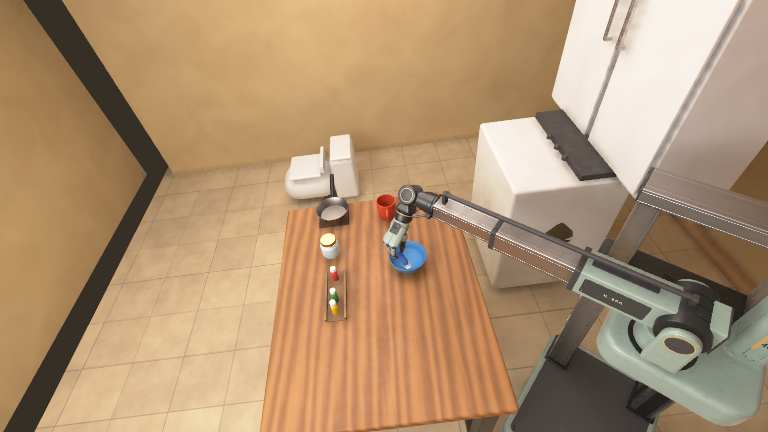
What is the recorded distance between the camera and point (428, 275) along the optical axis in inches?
58.21

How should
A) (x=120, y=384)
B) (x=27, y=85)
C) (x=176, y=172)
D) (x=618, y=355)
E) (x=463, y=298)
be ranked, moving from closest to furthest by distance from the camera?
(x=618, y=355)
(x=463, y=298)
(x=120, y=384)
(x=27, y=85)
(x=176, y=172)

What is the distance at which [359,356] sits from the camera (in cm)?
127.5

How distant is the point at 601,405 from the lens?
1.570m

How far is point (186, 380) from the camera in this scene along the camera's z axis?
6.782 ft

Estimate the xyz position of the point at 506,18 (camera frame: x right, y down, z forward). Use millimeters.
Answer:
(885, -1427, 2679)

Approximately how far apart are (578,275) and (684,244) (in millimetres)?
2026

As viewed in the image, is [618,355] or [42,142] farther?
[42,142]

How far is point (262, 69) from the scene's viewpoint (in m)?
2.785

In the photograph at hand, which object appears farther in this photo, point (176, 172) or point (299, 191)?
point (176, 172)

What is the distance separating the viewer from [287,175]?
291.9 centimetres

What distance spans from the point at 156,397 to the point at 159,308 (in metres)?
0.596

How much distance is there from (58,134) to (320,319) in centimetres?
248.9

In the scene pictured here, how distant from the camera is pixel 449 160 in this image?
320.0 centimetres

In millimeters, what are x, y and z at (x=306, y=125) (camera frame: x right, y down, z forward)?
(-660, -771, 3157)

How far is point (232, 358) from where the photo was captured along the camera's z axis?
6.997 ft

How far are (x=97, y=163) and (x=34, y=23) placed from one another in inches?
38.03

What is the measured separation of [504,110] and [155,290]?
3.047m

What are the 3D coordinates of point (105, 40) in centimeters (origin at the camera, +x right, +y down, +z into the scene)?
(-191.4, -120.6, 254.8)

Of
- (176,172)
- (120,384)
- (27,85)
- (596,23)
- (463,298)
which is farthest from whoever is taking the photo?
(176,172)

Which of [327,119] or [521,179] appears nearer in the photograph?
[521,179]

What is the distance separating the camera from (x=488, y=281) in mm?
2336

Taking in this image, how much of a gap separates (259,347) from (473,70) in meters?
2.521
